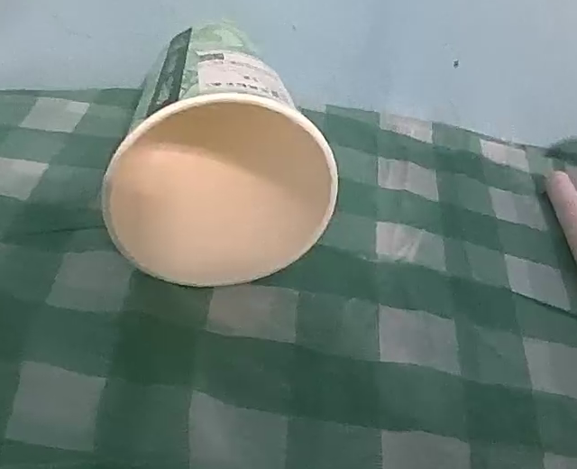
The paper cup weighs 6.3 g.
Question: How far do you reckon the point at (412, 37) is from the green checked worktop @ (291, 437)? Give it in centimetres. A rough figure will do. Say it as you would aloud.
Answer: twenty-four centimetres

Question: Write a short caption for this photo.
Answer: Paper cup on a green checked tablecloth

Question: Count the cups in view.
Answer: One

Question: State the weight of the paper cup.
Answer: The paper cup weighs 6.3 g.

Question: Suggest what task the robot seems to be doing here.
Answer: Possibly reaching for a paper cup

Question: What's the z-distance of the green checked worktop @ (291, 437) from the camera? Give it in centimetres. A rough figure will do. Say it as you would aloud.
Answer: eighteen centimetres

